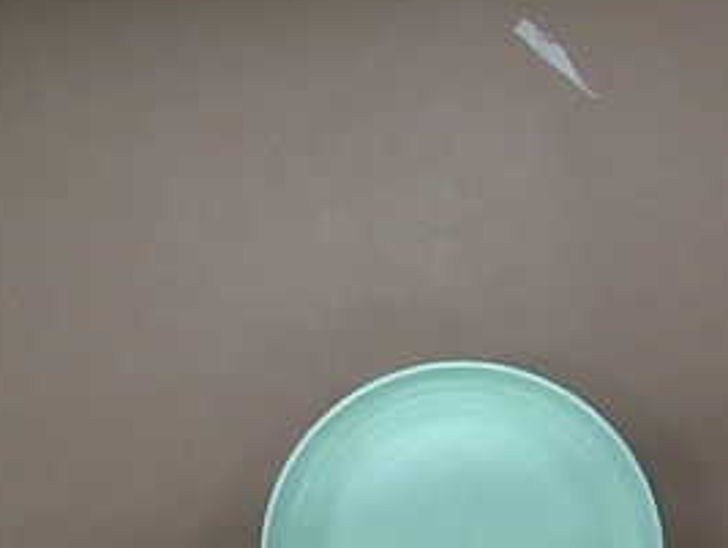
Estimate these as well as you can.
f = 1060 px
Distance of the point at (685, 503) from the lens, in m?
0.528 metres

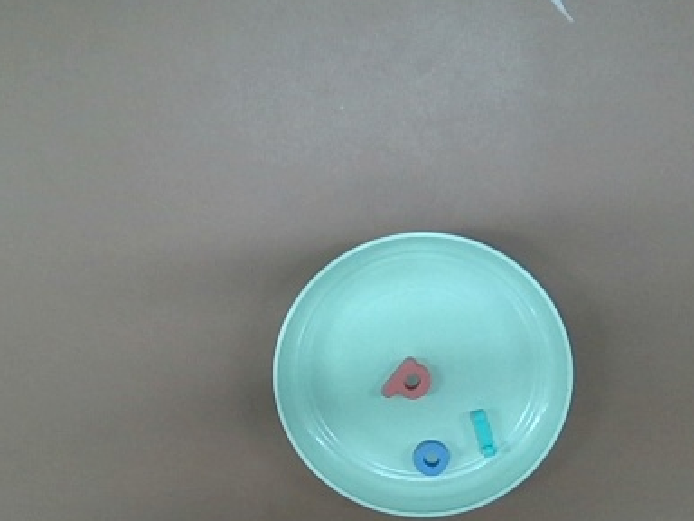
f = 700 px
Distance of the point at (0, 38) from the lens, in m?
0.476 metres

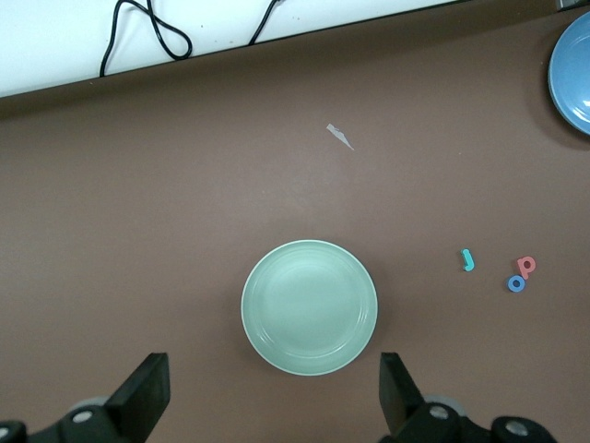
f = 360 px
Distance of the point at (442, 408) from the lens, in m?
0.104 metres

